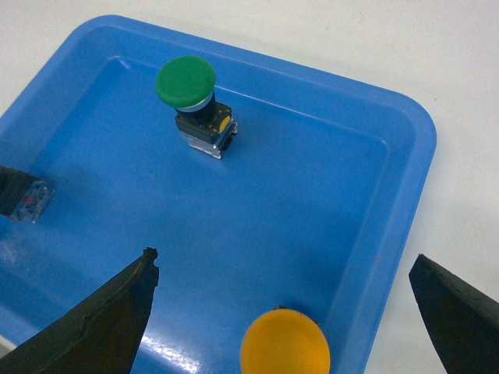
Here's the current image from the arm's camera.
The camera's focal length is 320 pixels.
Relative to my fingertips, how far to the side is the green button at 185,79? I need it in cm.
5.5 cm to the left.
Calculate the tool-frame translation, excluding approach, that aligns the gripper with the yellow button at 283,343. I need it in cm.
0.3 cm to the right, then 5.6 cm down.
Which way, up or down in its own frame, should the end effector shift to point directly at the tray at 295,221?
Down.
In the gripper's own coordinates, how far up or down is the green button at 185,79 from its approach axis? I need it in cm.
3.5 cm up.
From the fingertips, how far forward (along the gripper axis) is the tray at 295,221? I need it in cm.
11.6 cm.
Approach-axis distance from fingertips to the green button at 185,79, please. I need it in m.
0.127 m.
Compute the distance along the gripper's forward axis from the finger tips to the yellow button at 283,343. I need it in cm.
1.1 cm.
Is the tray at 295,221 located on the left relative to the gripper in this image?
Nope.
